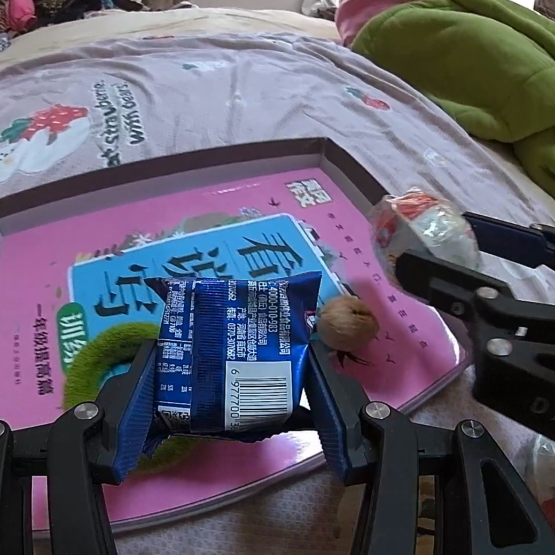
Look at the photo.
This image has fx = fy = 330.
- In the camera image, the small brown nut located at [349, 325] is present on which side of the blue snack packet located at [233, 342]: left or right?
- Right
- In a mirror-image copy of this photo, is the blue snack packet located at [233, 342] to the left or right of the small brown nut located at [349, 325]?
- Right
